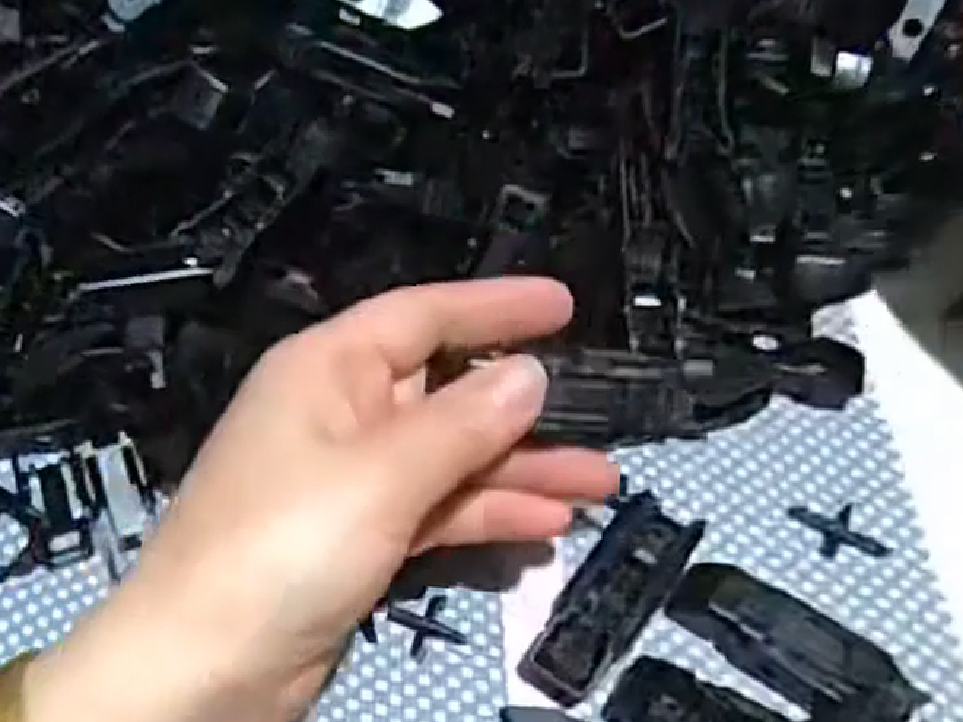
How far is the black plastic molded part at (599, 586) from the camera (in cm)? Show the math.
Edges: (667, 515), (545, 695)
Physical size: about 6.0 cm
Apparent size = sqrt((667 - 545)^2 + (695 - 515)^2) = 217 px
Focal length: about 1130 px
Distance from the camera = focal length * physical size / apparent size = 1130 * 6.0 / 217 = 31.2 cm
